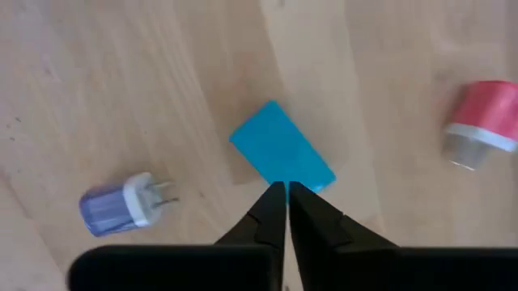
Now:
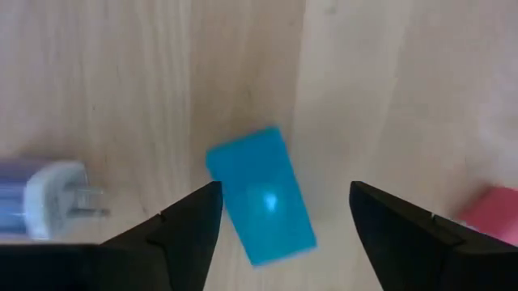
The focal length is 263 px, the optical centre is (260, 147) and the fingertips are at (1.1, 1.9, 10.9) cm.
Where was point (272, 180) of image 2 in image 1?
[282, 137]
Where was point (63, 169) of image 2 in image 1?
[139, 177]
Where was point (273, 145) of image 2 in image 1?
[276, 114]
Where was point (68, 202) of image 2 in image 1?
[149, 199]
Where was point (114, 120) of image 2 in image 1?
[160, 136]
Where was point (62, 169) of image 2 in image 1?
[139, 177]
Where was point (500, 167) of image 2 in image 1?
[470, 66]
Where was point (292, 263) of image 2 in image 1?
[323, 194]
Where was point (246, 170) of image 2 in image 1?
[261, 136]
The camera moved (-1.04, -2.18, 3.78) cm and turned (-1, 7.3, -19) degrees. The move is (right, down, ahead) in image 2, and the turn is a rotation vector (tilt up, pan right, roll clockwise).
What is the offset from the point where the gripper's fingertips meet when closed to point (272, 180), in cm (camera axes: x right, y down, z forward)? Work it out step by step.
In image 1: (282, 137)
Lens distortion: small
Corrected for the turn = (282, 137) rotated by (1, -7.3, 19) degrees = (252, 135)
Disparity in y = 135 - 180 = -45 px
Pixels from centre = 135 - 147 = -12 px
Depth = (focal length × move down - pixels from centre × move ahead) / disparity = (263 × (-2.18) - (-12) × 3.78) / (-45) = (-573.34 - (-45.36)) / (-45) = -527.98 / (-45) = 11.7 cm
Right of the camera = (x - centre x) × depth / focal length = (272 - 260) × 11.7 / 263 = 0.5 cm
Down from the camera = (y - centre y) × depth / focal length = (180 - 147) × 11.7 / 263 = 1.5 cm
Offset = (right, down, depth) - fingertips = (0.5, 1.5, 11.7) - (1.1, 1.9, 10.9) = (-0.6, -0.4, 0.8) cm
Between the fingers? maybe
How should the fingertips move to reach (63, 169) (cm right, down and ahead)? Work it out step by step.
In image 1: (139, 177)
Lens distortion: small
Corrected for the turn = (139, 177) rotated by (1, -7.3, 19) degrees = (94, 125)
Disparity in y = 125 - 169 = -44 px
Pixels from centre = 125 - 147 = -22 px
Depth = (focal length × move down - pixels from centre × move ahead) / disparity = (263 × (-2.18) - (-22) × 3.78) / (-44) = (-573.34 - (-83.16)) / (-44) = -490.18 / (-44) = 11.1 cm
Right of the camera = (x - centre x) × depth / focal length = (63 - 260) × 11.1 / 263 = -8.3 cm
Down from the camera = (y - centre y) × depth / focal length = (169 - 147) × 11.1 / 263 = 0.9 cm
Offset = (right, down, depth) - fingertips = (-8.3, 0.9, 11.1) - (1.1, 1.9, 10.9) = (-9.4, -1.0, 0.2) cm
Between the fingers? no
